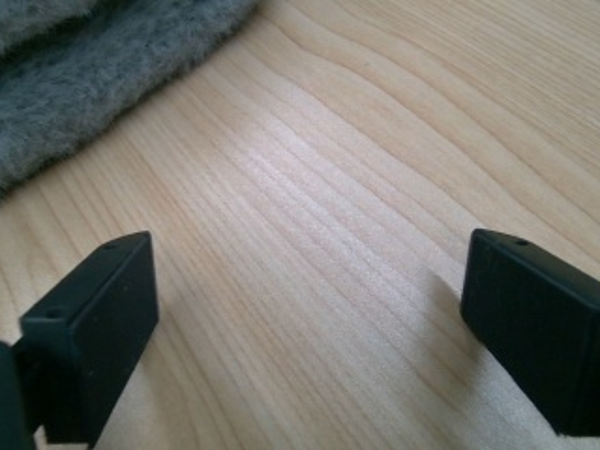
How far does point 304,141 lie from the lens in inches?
5.04

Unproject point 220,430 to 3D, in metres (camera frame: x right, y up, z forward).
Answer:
(-0.018, -0.046, 0.090)

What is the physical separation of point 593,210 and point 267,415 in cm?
10.8

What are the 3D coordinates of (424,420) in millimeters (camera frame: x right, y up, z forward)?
(28, -44, 94)

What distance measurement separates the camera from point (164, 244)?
109 mm

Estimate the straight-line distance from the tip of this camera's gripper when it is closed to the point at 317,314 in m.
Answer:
0.02

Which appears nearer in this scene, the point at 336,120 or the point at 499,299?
the point at 499,299

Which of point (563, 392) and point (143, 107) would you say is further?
point (143, 107)

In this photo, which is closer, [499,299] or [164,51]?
[499,299]

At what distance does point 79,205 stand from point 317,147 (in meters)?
0.07

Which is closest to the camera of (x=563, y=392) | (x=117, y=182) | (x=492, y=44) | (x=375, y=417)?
(x=563, y=392)

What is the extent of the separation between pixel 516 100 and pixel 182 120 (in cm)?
11.1

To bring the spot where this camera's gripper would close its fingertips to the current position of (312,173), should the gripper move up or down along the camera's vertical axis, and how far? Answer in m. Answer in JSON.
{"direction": "up", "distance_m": 0.022}

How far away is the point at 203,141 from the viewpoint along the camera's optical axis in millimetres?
126

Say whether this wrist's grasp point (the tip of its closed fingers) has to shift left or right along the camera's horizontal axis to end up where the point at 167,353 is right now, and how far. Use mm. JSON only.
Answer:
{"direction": "left", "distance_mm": 34}

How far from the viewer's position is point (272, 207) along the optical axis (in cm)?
11.7

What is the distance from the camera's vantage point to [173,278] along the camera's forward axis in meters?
0.10

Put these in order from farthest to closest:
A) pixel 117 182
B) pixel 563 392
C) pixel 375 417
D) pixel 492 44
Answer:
pixel 492 44 > pixel 117 182 > pixel 375 417 > pixel 563 392

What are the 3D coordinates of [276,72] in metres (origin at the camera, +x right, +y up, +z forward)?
(-0.008, 0.053, 0.141)

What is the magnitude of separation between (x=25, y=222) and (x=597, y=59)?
19.8cm

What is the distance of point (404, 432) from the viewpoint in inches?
3.63

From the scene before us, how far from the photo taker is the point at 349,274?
0.11 metres

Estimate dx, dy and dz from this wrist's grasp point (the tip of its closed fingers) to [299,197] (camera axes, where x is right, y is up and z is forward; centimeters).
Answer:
(-0.2, 1.4, 0.6)

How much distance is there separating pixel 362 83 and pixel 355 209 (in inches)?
1.97

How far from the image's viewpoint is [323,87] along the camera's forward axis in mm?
139

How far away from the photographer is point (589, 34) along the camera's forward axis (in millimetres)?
159

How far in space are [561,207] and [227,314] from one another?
3.94 inches
